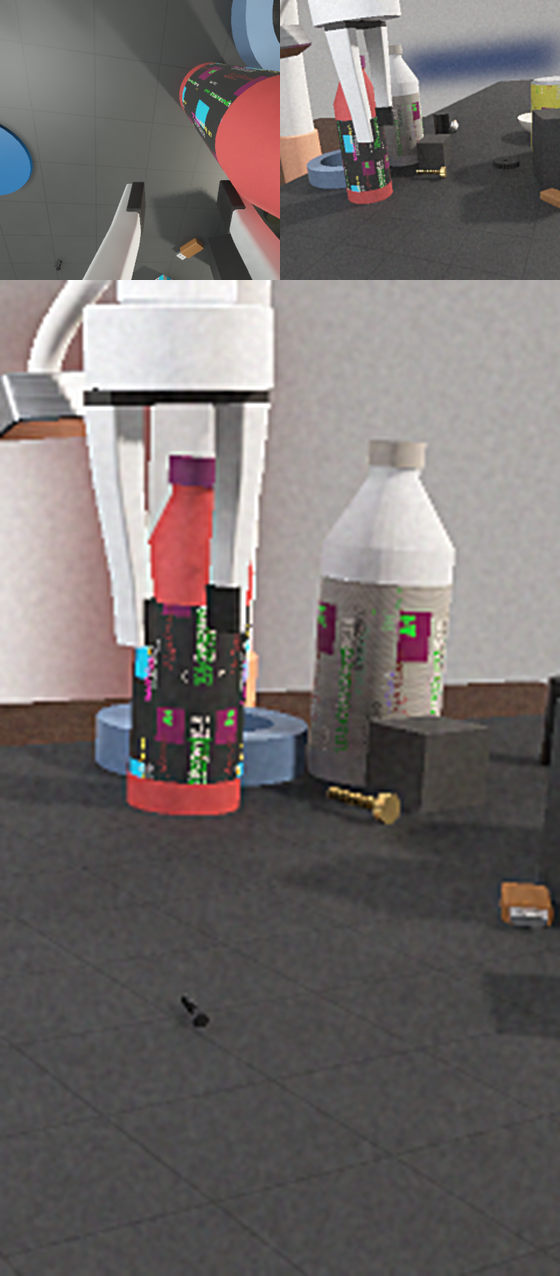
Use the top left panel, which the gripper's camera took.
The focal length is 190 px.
Q1. Right or left: which way to slide the gripper toward the coaster @ (x=1, y=160)?
A1. left

Q2. The roll of tape @ (x=270, y=53) is how far from the camera, in centimeters? A rough figure will do.
A2. 14

Q3. The plug @ (x=190, y=248) within 30 cm of the fingers' ends?
A3. yep

Q4. left/right + up/down from the gripper axis to the block @ (x=226, y=260)
Measure in centimeters. A rough figure will do. Count right and up as positive.
A4. 7, -16

Q5. Is the roll of tape @ (x=270, y=53) sitting left or right of the fingertips?
A5. right

